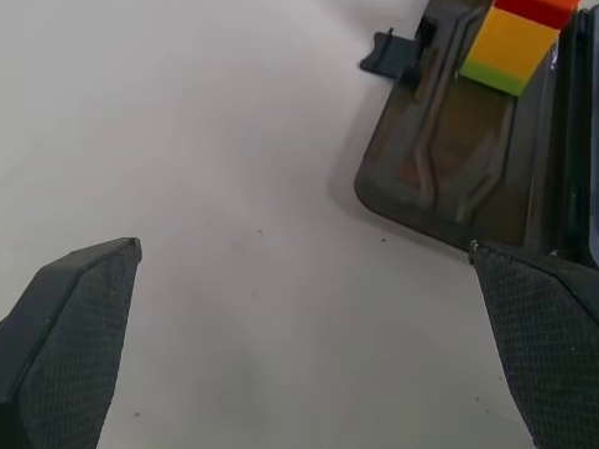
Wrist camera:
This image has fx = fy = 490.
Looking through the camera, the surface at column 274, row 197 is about 200 mm away.
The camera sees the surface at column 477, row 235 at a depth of 200 mm.
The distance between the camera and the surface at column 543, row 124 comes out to 243 mm.
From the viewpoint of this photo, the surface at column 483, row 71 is 250 mm away.
